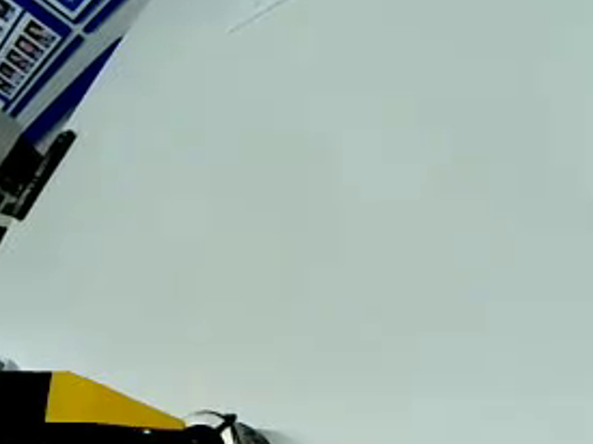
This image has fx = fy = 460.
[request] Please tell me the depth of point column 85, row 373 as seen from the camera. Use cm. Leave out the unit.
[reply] 23.2
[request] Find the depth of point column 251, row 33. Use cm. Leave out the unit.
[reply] 37.3
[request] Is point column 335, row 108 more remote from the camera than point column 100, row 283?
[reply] No.
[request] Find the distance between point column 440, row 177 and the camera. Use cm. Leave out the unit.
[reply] 16.4
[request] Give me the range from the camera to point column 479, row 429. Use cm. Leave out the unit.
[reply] 10.6
